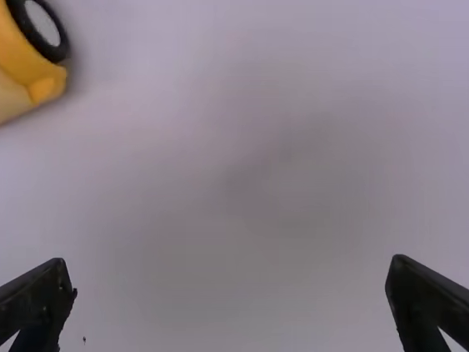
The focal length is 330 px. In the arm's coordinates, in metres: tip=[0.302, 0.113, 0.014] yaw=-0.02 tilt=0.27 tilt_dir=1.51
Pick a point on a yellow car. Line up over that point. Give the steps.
Yellow car: at (13, 39)
Where the gripper would land: (228, 214)
Offset right in the image ≈ -0.064 m
Offset up in the image ≈ 0.069 m
Image right, in the arm's axes = (cos(yaw), sin(yaw)) = (cos(-0.02), sin(-0.02)) = (1.000, -0.020)
Image up, in the arm's axes = (-sin(yaw), cos(yaw)) = (0.020, 1.000)
Move = offset right × image right + offset up × image up = -0.064 × (1.000, -0.020) + 0.069 × (0.020, 1.000) = (-0.063, 0.070) m
New position = tip + move = (0.302, 0.113) + (-0.063, 0.070) = (0.239, 0.183) m
Distance to move = √((-0.063)² + 0.070²) = 0.094 m
Lined up before the move (within 0.02 m)? 0.094 ≥ 0.02, so no
